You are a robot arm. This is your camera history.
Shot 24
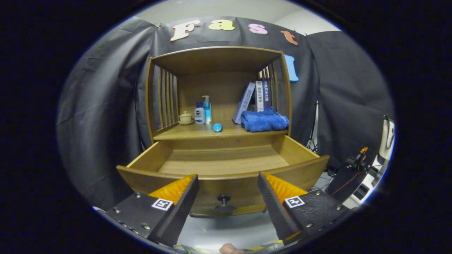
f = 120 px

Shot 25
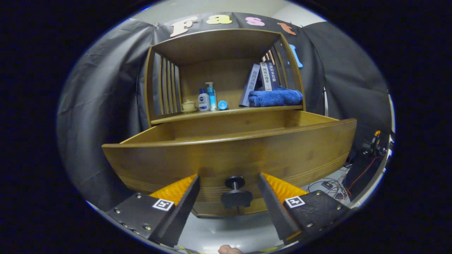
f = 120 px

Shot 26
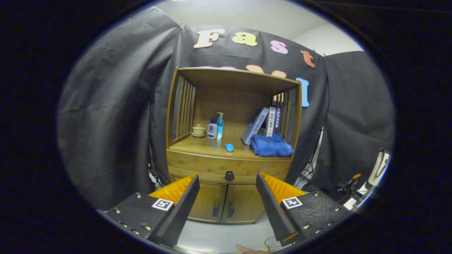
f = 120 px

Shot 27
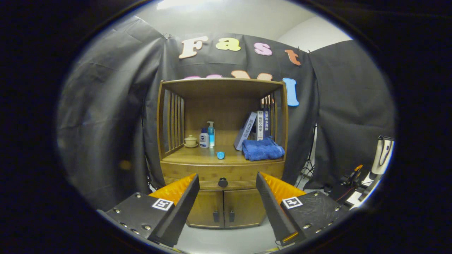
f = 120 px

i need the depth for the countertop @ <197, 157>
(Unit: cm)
50.7

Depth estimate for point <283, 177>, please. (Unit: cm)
99.1

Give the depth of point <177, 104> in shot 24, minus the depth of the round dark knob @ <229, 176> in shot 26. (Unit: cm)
27.1

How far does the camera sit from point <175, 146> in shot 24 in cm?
52.1

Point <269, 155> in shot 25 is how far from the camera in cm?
13.7

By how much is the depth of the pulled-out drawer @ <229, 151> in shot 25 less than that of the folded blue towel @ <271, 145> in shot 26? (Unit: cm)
31.6

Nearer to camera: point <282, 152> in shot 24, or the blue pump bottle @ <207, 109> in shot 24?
point <282, 152> in shot 24

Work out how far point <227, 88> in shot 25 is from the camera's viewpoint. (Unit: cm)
65.1

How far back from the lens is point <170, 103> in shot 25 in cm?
50.4

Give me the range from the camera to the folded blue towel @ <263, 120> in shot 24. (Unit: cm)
39.7

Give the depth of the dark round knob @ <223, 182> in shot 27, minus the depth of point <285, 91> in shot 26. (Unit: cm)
-17.3

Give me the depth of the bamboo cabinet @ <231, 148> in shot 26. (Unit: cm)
47.9

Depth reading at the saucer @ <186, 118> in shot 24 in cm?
62.0

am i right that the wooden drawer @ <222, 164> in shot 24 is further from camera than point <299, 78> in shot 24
no

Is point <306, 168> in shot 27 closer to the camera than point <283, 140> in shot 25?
no

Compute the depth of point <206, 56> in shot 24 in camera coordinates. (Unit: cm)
41.1

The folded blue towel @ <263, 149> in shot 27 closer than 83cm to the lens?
yes

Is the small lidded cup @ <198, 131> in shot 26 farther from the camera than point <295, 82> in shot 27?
no

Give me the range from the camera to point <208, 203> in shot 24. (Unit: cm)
19.7

